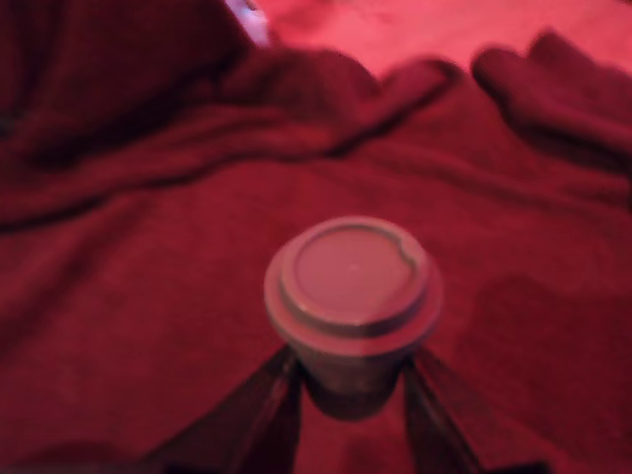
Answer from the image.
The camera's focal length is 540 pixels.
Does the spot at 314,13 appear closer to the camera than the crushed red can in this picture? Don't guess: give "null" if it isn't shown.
null

Find a coffee capsule. Give the pixel, then the depth in meters. Don't guess: give "null" if it isn't shown.
353,299, 0.10m

